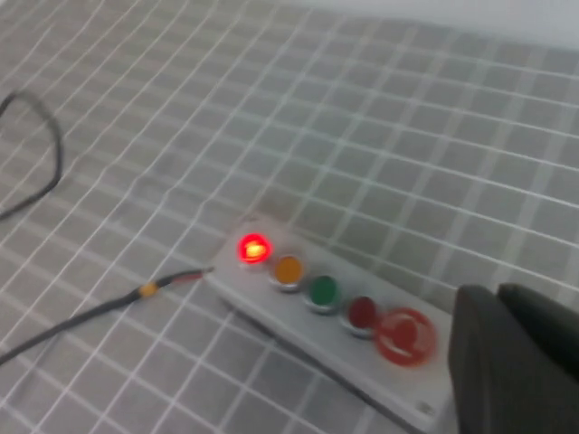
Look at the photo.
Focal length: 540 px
1. I need to know if the spot at <71, 195> is closer than 55 inches to the camera. True or false?
True.
2. Estimate depth: the spot at <139, 419>. Use inches. Reply in plain English.
The spot at <139, 419> sits about 18.1 inches away.
3. Please tell me the depth of the spot at <386, 139> as seen from the camera. Use inches. Reply in plain English.
22.9 inches or so.
4. What's the distance from my viewpoint to the spot at <282, 249>? Use inches. Reply in plain English.
17.3 inches, roughly.
5. How far back from the lens is the spot at <309, 102>? Use inches. Reply in plain English.
25.4 inches or so.
6. depth from camera for the spot at <261, 202>
Use inches. Reply in plain English.
It's roughly 22.5 inches from the lens.
